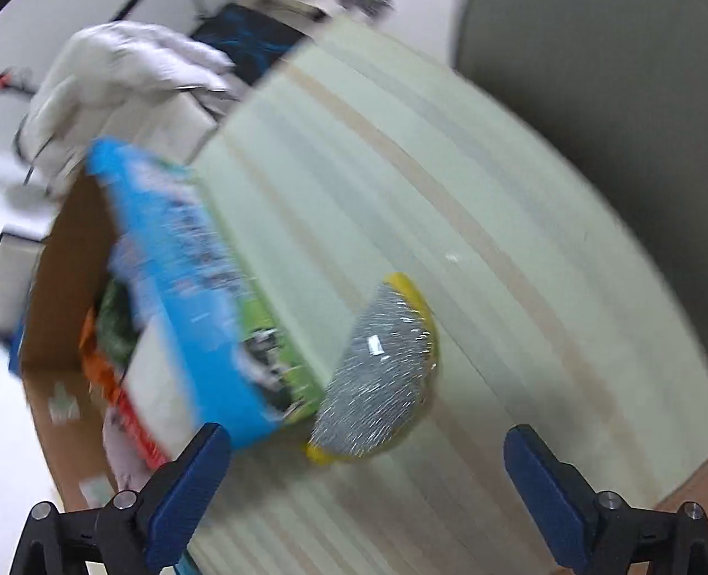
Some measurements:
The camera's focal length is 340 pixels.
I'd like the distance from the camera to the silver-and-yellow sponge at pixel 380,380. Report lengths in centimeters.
The estimated depth of the silver-and-yellow sponge at pixel 380,380 from the camera is 17.5 centimeters.
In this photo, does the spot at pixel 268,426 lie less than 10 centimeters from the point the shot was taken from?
No.
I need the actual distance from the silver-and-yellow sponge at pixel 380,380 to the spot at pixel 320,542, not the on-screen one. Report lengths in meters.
The vector from the silver-and-yellow sponge at pixel 380,380 to the spot at pixel 320,542 has a length of 0.141 meters.
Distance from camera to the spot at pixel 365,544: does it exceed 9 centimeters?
Yes.
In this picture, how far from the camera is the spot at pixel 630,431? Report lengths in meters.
Along the camera's viewing axis, the spot at pixel 630,431 is 0.130 meters out.
